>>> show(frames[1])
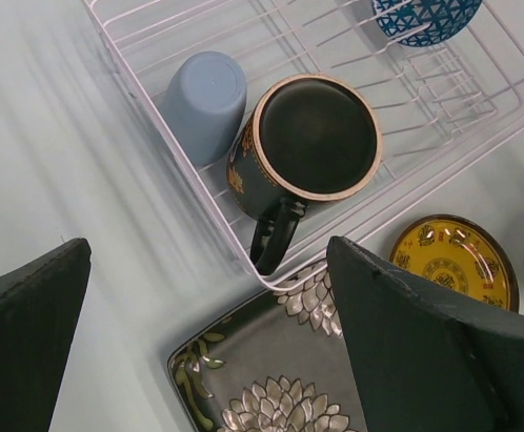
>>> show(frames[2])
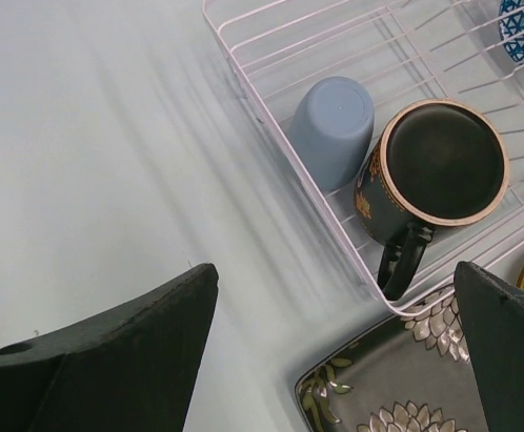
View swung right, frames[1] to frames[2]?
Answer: No.
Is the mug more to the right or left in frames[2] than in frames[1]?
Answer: Right.
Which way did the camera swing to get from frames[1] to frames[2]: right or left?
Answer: Left.
